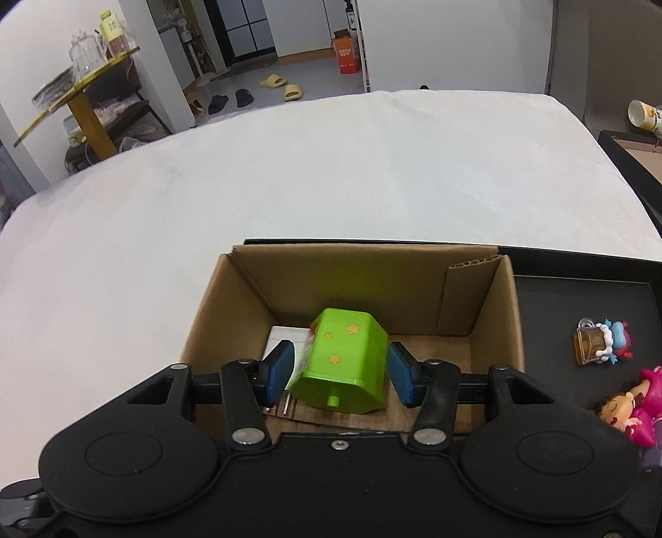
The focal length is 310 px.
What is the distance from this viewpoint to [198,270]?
1.042 ft

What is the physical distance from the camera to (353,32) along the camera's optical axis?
1450 millimetres

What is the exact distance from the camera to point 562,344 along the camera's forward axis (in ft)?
0.643

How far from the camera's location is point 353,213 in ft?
1.063

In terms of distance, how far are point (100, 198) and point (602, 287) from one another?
2.712 feet

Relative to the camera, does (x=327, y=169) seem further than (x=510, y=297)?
Yes

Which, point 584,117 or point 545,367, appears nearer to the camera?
point 545,367

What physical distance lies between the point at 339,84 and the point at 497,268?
1906mm

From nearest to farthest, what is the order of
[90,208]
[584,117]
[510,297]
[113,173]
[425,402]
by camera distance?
[425,402], [510,297], [90,208], [113,173], [584,117]

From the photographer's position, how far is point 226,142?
0.486 metres

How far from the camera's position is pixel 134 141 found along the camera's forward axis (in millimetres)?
1022

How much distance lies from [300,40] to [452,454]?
109.13 inches

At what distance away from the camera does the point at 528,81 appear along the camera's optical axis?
107.5 cm

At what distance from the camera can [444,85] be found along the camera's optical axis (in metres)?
1.219

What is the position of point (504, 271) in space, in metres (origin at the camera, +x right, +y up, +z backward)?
(0.077, 0.003, -0.133)

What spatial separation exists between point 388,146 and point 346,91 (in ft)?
4.845

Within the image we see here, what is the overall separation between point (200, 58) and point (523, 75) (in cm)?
284.6

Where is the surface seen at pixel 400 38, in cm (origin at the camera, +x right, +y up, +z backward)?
(26.5, 105.7, -105.3)

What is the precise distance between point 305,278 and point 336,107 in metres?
0.424

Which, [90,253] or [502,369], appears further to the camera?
[90,253]

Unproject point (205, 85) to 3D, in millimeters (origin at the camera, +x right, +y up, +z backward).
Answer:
(-1256, 1792, -2285)

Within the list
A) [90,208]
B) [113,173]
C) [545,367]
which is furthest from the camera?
[113,173]

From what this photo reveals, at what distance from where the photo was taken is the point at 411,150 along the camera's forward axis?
373 millimetres
